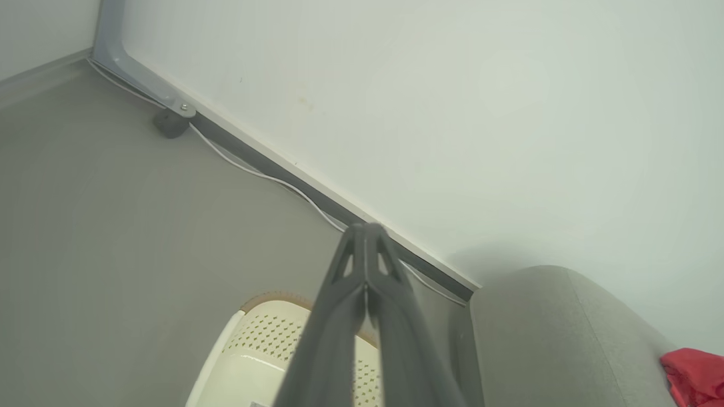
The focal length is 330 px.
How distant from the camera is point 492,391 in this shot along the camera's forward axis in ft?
1.902

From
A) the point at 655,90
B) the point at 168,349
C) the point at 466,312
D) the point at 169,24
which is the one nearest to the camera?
the point at 168,349

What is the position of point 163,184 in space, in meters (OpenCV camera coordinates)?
(-0.370, -0.036, 0.611)

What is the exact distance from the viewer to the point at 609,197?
684 millimetres

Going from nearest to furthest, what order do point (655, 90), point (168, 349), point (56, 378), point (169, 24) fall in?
1. point (56, 378)
2. point (168, 349)
3. point (655, 90)
4. point (169, 24)

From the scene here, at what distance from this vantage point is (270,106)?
27.20 inches

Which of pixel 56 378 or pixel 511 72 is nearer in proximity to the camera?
pixel 56 378

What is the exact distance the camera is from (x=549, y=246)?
2.619 ft

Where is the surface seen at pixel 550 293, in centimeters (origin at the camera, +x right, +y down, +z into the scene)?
(36.8, 17.5, 61.5)

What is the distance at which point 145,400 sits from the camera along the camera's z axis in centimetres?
40.0

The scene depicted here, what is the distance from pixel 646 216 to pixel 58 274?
108.8 cm

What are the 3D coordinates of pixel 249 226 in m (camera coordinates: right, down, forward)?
(-0.227, 0.047, 0.668)

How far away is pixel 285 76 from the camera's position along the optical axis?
2.110ft

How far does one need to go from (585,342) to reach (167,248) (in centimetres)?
71.0

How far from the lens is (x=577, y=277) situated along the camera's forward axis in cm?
64.2

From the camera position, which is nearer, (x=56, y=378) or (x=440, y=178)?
(x=56, y=378)

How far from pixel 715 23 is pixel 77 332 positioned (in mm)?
1027

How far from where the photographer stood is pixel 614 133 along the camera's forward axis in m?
0.600

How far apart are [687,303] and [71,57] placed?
1541 millimetres

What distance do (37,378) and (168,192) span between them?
33.7 cm

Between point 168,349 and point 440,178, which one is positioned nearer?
point 168,349

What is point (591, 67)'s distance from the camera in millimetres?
539

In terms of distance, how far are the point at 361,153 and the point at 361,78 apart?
16.4 centimetres
